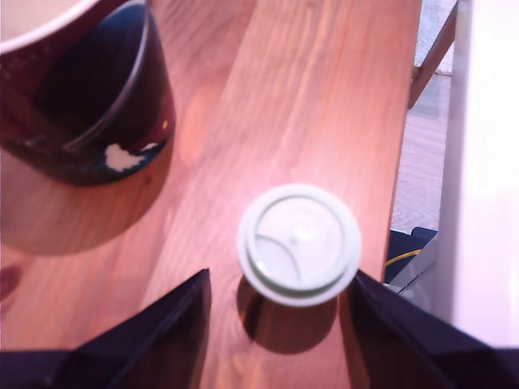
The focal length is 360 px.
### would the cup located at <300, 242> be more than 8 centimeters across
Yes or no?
No.

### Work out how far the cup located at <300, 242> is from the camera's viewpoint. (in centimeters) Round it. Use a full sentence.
Along the camera's viewing axis, the cup located at <300, 242> is 10 centimeters out.

